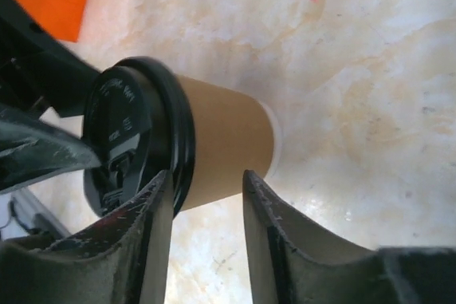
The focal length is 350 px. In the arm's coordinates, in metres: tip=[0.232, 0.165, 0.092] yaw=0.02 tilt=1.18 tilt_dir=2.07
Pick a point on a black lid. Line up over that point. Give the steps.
Black lid: pixel (137, 124)
Going straight down, the gripper lands at: (313, 173)
Gap right in the picture ≈ -0.026 m
Gap up in the picture ≈ 0.023 m
Picture right, in the arm's axes = (cos(yaw), sin(yaw)) = (cos(0.02), sin(0.02)) = (1.000, 0.020)
Picture up, in the arm's axes = (-sin(yaw), cos(yaw)) = (-0.020, 1.000)
Move = gap right × picture right + gap up × picture up = -0.026 × (1.000, 0.020) + 0.023 × (-0.020, 1.000) = (-0.026, 0.022) m
New position = tip + move = (0.232, 0.165) + (-0.026, 0.022) = (0.206, 0.187) m
Length of the move = √((-0.026)² + 0.022²) = 0.034 m
Already lined up (within 0.02 m)? 0.034 ≥ 0.02, so no
